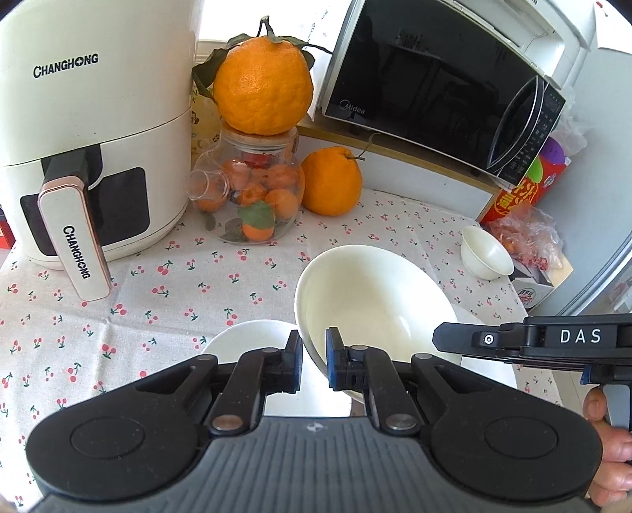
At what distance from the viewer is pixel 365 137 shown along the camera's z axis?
48.2cm

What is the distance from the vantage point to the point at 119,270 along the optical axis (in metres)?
0.258

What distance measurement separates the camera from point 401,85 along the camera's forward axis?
356 mm

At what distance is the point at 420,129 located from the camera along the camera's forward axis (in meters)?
0.413

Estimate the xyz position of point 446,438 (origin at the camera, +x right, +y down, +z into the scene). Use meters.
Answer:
(0.028, 0.036, 0.050)

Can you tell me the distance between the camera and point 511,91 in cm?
36.4

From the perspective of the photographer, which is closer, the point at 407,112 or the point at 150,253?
the point at 150,253

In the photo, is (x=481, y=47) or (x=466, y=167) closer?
(x=481, y=47)

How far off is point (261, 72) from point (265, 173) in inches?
4.56

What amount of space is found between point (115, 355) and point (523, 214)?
0.926 meters

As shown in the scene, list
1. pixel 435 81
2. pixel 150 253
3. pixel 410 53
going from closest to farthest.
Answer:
1. pixel 150 253
2. pixel 410 53
3. pixel 435 81

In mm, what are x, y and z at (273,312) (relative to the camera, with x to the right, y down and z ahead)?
(-39, 43, 284)

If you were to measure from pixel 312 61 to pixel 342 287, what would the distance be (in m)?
0.250

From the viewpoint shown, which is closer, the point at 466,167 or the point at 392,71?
the point at 392,71

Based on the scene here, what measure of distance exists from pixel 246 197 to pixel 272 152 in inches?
2.21

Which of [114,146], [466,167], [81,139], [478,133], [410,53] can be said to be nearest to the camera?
[81,139]

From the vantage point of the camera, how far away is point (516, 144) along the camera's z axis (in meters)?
0.427

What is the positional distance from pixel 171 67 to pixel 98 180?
0.364 ft

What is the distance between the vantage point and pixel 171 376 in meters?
0.078

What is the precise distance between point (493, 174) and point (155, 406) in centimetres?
61.4

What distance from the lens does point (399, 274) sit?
0.199 metres

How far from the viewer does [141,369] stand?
0.205 meters

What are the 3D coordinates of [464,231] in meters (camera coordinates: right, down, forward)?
(0.254, -0.061, 0.447)
